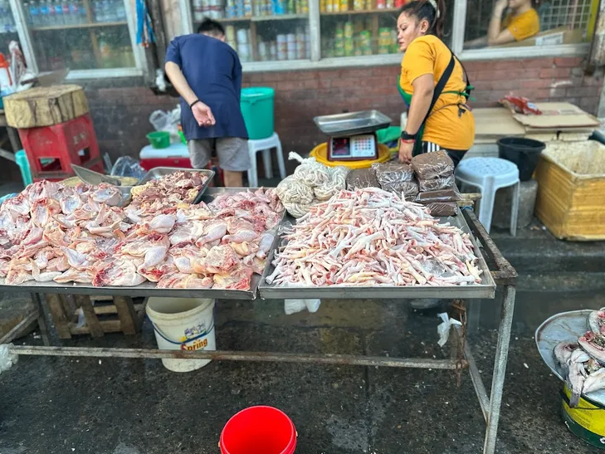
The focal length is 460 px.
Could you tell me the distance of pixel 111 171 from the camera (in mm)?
6152

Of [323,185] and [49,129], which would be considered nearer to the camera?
[323,185]

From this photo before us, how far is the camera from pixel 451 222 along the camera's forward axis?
2.84m

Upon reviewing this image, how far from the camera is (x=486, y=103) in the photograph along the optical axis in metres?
5.91

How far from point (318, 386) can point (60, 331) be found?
2.30m

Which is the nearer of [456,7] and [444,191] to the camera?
[444,191]

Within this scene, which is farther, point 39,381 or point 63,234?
point 39,381

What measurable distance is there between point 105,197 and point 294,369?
1913mm

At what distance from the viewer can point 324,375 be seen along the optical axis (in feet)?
11.5

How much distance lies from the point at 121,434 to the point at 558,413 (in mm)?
2927

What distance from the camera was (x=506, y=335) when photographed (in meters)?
2.36

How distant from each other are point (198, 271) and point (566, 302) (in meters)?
3.45

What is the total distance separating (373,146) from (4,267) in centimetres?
291

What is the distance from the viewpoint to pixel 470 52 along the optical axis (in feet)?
19.0

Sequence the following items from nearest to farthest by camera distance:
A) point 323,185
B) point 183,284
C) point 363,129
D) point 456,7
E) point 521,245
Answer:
point 183,284 → point 323,185 → point 363,129 → point 521,245 → point 456,7

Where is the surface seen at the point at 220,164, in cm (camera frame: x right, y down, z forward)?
(-88, -67, 493)

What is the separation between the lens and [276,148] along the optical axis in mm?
6220

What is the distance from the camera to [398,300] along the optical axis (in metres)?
4.30

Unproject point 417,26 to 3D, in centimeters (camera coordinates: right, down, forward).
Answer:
(94, -164, 378)

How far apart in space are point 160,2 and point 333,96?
254cm

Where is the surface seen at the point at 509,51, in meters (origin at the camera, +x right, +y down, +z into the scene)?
(2.56, -2.18, 5.74)

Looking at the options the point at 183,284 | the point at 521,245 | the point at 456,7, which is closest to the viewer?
the point at 183,284

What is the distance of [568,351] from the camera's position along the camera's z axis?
2.84 meters
